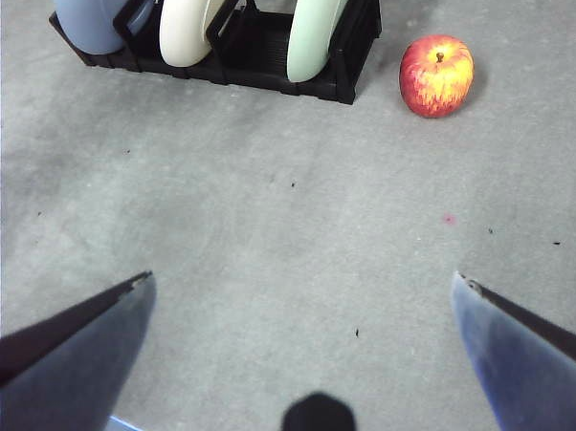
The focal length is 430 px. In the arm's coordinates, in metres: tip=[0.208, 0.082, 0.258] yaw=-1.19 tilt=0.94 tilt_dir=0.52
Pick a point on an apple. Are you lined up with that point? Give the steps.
Apple: pixel (437, 76)
Going straight down, the gripper lands at: (368, 398)
Gap right in the picture ≈ 0.084 m
Gap up in the picture ≈ 0.261 m
Picture right, in the arm's axes = (cos(yaw), sin(yaw)) = (cos(-1.19), sin(-1.19)) = (0.372, -0.928)
Picture up, in the arm's axes = (-sin(yaw), cos(yaw)) = (0.928, 0.372)
Move = gap right · picture right + gap up · picture up = 0.084 · (0.372, -0.928) + 0.261 · (0.928, 0.372) = (0.273, 0.019) m
Goal = tip + move = (0.208, 0.082) + (0.273, 0.019) = (0.481, 0.101) m
Distance to move = √(0.273² + 0.019²) = 0.274 m
Lined up (within 0.02 m)? 0.274 ≥ 0.02, so no
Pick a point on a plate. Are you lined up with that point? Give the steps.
Plate: pixel (190, 14)
Going straight down, the gripper lands at: (368, 398)
Gap right in the picture ≈ -0.144 m
Gap up in the picture ≈ 0.325 m
Picture right, in the arm's axes = (cos(yaw), sin(yaw)) = (cos(-1.19), sin(-1.19)) = (0.372, -0.928)
Picture up, in the arm's axes = (-sin(yaw), cos(yaw)) = (0.928, 0.372)
Move = gap right · picture right + gap up · picture up = -0.144 · (0.372, -0.928) + 0.325 · (0.928, 0.372) = (0.248, 0.255) m
Goal = tip + move = (0.208, 0.082) + (0.248, 0.255) = (0.456, 0.337) m
Distance to move = √(0.248² + 0.255²) = 0.356 m
Lined up (within 0.02 m)? 0.356 ≥ 0.02, so no
